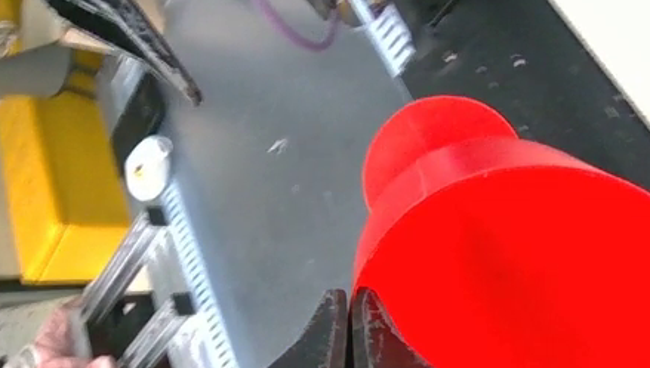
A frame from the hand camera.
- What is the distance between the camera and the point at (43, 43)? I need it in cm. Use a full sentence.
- The point at (43, 43) sits 238.2 cm from the camera.
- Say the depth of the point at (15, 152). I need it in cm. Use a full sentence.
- The z-distance from the camera to the point at (15, 152) is 274.5 cm.
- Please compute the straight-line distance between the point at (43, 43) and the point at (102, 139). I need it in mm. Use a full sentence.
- The real-world distance between the point at (43, 43) and the point at (102, 139) is approximately 477 mm.
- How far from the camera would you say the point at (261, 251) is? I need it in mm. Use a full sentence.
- From the viewpoint of this photo, the point at (261, 251) is 646 mm away.
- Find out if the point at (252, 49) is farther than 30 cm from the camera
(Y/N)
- Y
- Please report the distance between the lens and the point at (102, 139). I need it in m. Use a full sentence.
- Along the camera's viewing axis, the point at (102, 139) is 2.721 m out.
